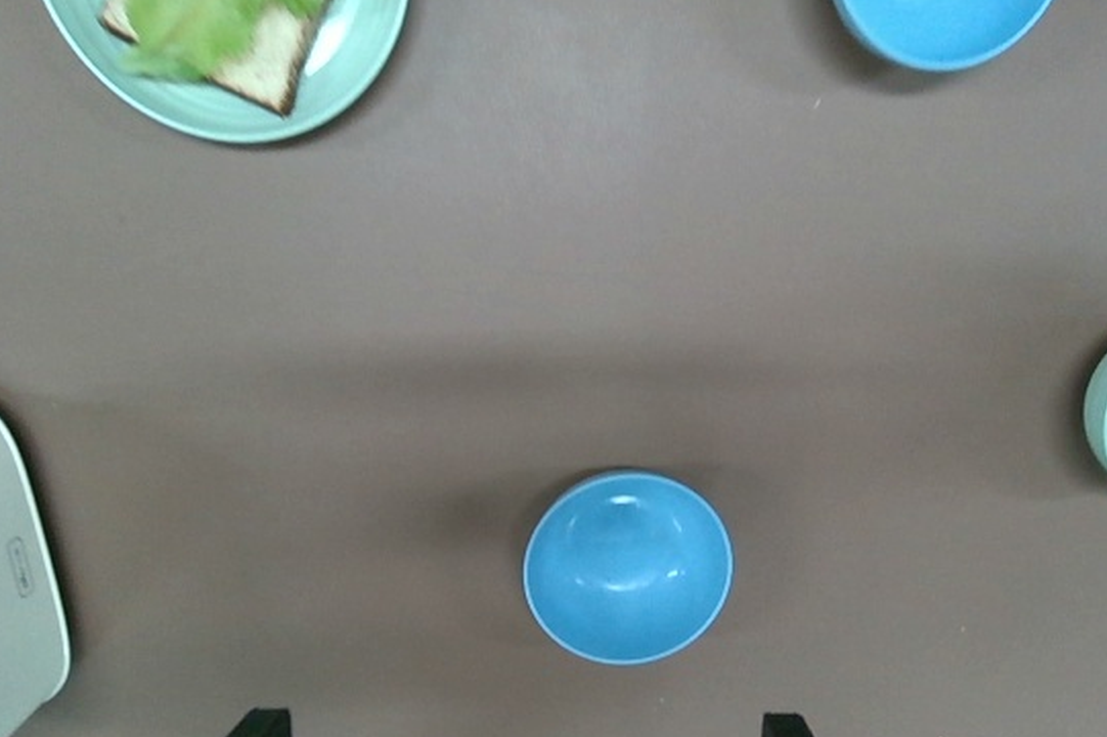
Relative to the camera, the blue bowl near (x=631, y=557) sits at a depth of 21.8 inches.
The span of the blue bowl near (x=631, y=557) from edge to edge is 5.3 inches.
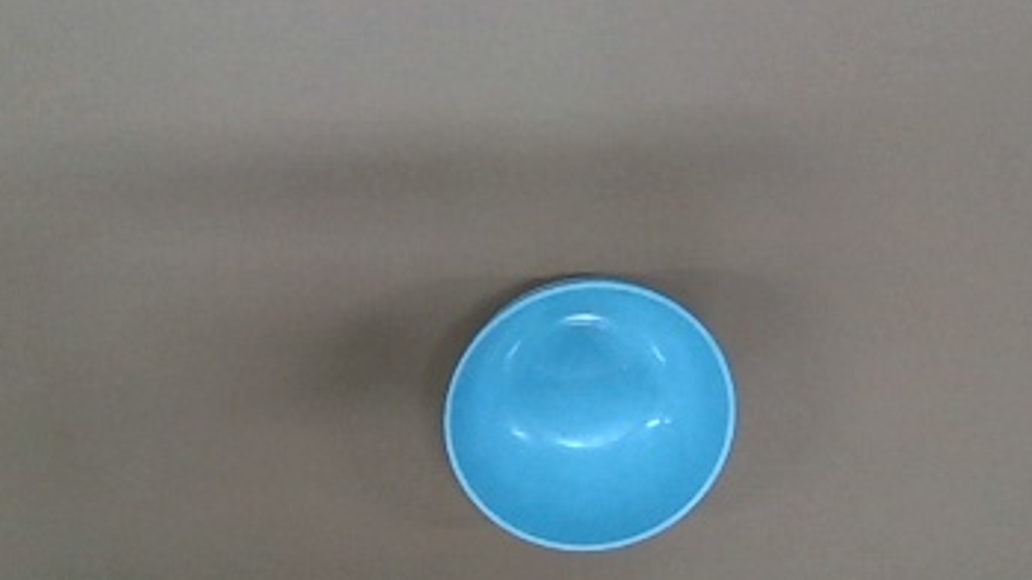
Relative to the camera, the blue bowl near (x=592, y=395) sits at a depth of 22.5 inches.
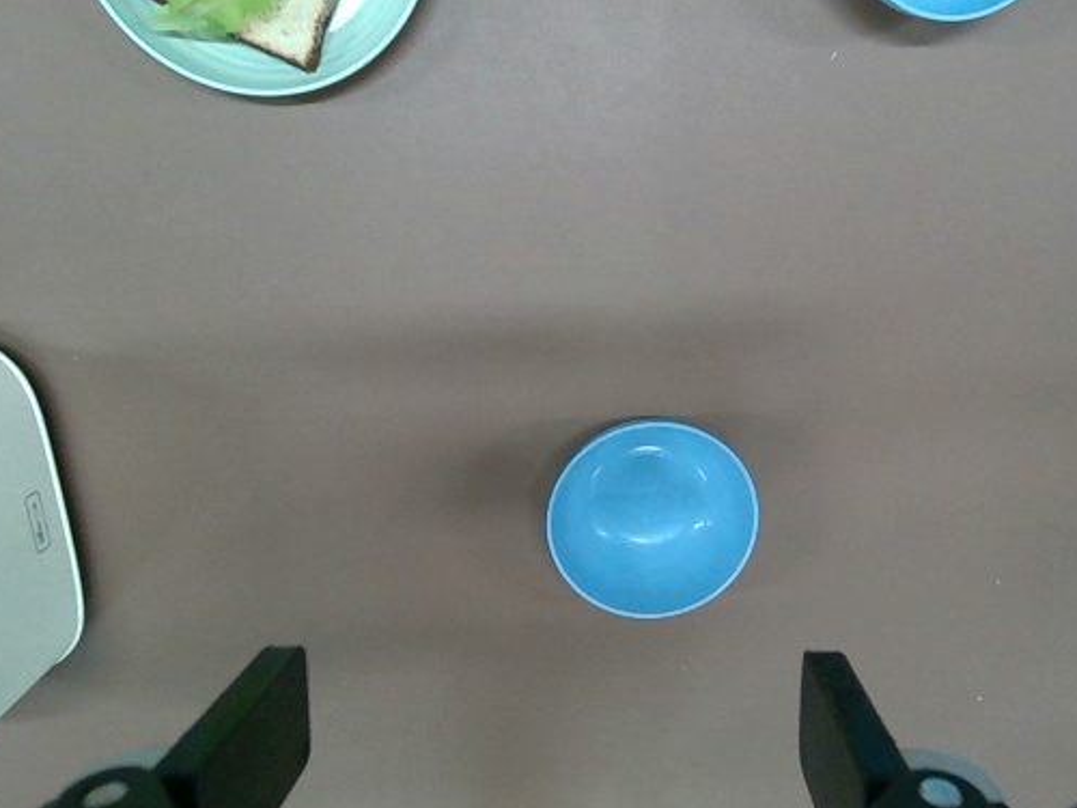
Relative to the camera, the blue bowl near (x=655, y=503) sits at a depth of 22.5 inches.
